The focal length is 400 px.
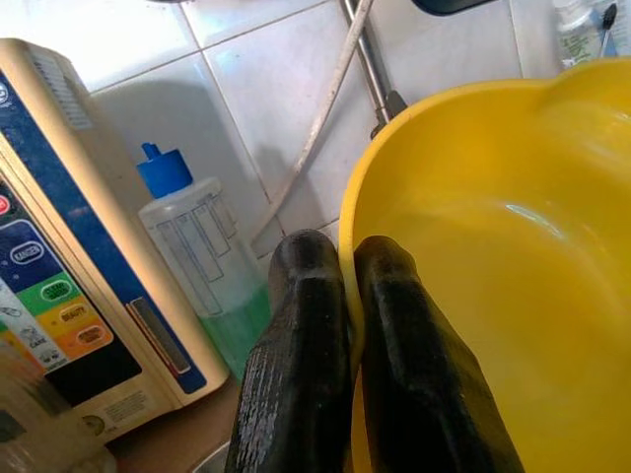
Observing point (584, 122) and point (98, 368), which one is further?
point (98, 368)

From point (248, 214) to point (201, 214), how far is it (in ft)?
0.646

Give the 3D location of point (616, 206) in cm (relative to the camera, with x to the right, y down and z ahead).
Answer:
(10.8, -1.0, 14.3)

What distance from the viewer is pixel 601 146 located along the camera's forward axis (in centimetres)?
14.3

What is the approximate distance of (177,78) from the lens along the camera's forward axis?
42.0cm

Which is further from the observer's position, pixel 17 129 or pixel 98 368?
pixel 98 368

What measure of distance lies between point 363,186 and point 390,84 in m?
0.420

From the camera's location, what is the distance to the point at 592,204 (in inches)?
5.83

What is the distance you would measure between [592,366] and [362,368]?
11.0cm

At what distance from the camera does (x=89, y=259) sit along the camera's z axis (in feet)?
0.861

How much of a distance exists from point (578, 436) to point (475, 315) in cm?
4.9

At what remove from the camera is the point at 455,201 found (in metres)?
0.154

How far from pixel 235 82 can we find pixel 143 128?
4.33 inches

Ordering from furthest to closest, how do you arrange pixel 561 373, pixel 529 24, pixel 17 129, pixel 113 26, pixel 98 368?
pixel 529 24, pixel 113 26, pixel 98 368, pixel 17 129, pixel 561 373

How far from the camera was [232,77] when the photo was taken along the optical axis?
434mm

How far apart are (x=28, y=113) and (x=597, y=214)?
296mm

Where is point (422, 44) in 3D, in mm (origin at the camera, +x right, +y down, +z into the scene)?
(128, -234, 485)

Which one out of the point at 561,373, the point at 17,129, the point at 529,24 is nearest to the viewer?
the point at 561,373

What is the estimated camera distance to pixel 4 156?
23.6cm

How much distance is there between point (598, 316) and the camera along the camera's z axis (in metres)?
0.145

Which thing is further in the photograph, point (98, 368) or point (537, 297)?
point (98, 368)

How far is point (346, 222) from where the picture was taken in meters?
0.098

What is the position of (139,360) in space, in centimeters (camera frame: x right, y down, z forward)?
(-13.0, 9.1, 28.9)
